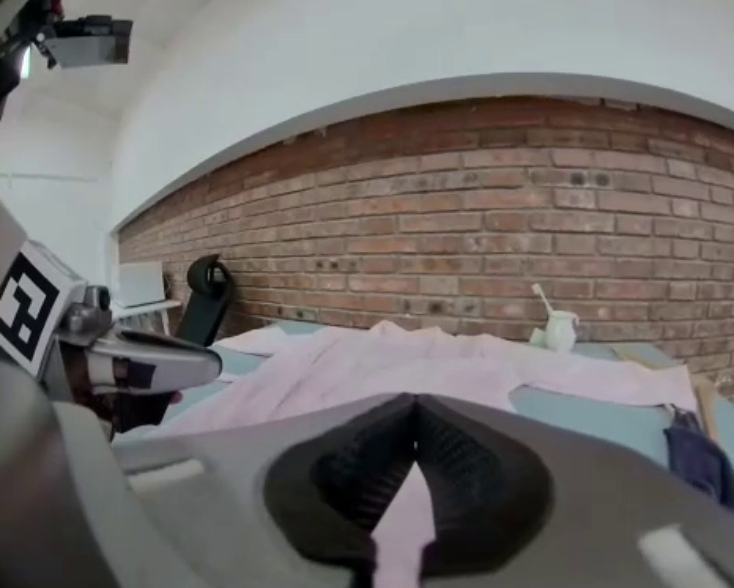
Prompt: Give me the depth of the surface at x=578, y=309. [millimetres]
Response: Maybe 465 millimetres.

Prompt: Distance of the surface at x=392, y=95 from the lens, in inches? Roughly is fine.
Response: The surface at x=392, y=95 sits about 20 inches away.

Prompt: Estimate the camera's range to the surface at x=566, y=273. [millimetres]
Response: 469 millimetres or so.

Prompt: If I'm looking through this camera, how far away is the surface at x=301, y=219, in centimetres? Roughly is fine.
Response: That's 83 centimetres.

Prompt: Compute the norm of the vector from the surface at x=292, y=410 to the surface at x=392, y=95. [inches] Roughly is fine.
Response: Best guess: 29 inches.

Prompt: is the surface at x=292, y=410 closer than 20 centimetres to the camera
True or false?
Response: false

